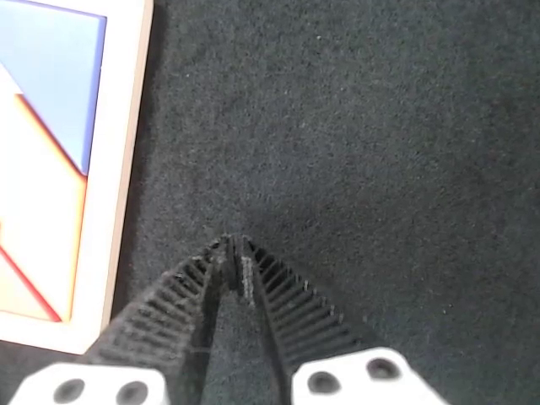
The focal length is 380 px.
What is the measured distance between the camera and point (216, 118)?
0.421 ft

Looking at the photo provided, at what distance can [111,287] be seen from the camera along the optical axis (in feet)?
0.440

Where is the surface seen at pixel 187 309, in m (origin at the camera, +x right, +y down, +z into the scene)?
(-0.019, 0.028, 0.094)

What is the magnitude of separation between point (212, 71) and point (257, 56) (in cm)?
1.6

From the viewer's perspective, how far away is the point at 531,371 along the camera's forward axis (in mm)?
141

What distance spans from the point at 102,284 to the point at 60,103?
0.061m

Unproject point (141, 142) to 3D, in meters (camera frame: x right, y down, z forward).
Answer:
(-0.042, -0.018, 0.130)

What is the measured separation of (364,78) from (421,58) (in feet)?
0.063

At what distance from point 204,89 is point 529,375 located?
6.16 inches

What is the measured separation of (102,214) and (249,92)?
6.3 cm

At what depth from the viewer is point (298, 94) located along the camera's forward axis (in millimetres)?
127

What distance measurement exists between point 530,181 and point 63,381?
0.146 metres

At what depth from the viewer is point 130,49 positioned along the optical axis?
0.120 m

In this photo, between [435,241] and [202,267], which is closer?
[202,267]

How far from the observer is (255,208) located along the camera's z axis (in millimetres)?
132

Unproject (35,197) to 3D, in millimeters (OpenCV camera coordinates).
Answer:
(-76, 0, 127)

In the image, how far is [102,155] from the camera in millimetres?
125

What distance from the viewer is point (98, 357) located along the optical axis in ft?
0.265

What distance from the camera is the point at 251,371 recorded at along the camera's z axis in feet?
0.463
